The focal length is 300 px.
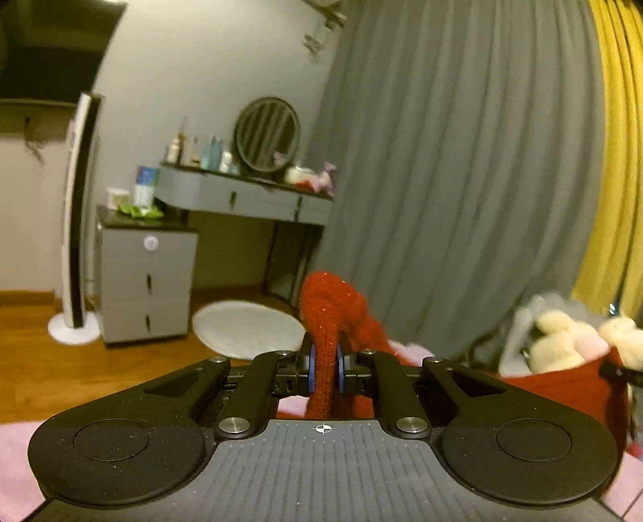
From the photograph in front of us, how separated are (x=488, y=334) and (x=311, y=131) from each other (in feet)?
4.993

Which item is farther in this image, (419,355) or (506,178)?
(506,178)

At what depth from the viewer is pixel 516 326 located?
908 mm

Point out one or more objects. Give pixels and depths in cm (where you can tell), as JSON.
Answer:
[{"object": "grey curtain", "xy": [442, 160], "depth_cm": 122.7}, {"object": "red knit garment", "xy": [330, 309]}]

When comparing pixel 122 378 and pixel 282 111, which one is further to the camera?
pixel 282 111

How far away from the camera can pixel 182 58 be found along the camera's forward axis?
3.447ft

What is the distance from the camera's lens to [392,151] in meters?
1.386

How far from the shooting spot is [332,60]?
1664 millimetres

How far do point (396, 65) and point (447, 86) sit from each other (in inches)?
13.62

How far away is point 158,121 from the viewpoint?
3.623ft

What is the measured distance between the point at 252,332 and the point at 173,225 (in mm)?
673

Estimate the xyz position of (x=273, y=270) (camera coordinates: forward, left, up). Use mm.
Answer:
(1960, 338, -25)

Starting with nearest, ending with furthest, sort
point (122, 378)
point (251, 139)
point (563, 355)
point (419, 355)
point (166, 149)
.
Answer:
1. point (419, 355)
2. point (563, 355)
3. point (122, 378)
4. point (166, 149)
5. point (251, 139)

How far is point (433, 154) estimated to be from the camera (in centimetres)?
126.0

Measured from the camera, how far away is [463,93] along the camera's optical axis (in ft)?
3.724

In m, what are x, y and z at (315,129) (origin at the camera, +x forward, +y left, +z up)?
(1.758, 0.066, 0.856)

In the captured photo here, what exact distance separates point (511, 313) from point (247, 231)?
1446mm

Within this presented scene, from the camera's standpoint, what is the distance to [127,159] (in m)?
1.067
